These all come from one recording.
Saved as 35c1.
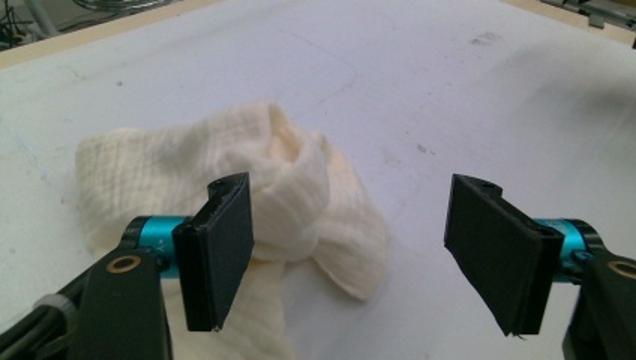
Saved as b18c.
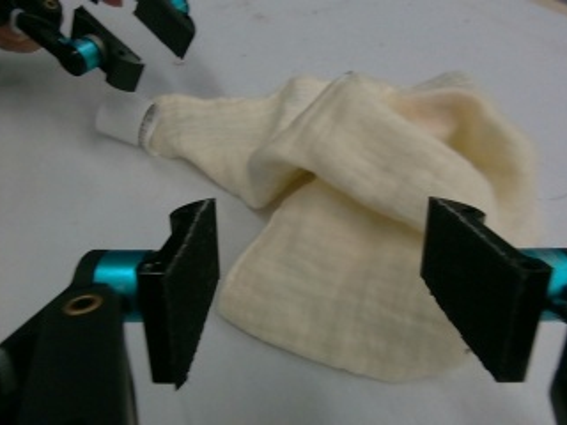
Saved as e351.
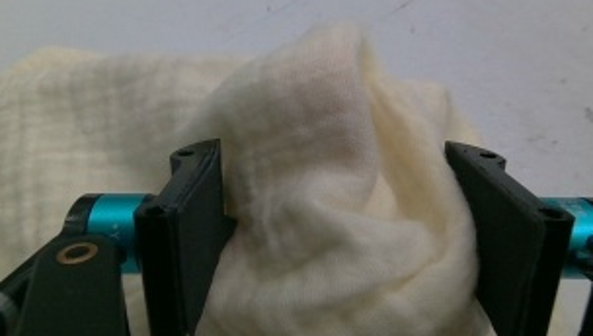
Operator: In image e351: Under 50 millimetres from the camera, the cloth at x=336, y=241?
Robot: no
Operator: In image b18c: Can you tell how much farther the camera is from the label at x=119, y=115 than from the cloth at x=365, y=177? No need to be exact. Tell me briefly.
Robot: Estimated 82 millimetres.
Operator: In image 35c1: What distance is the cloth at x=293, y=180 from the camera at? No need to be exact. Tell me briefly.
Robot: Maybe 140 millimetres.
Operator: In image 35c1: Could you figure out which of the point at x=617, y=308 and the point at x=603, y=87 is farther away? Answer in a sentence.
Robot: I think the point at x=603, y=87.
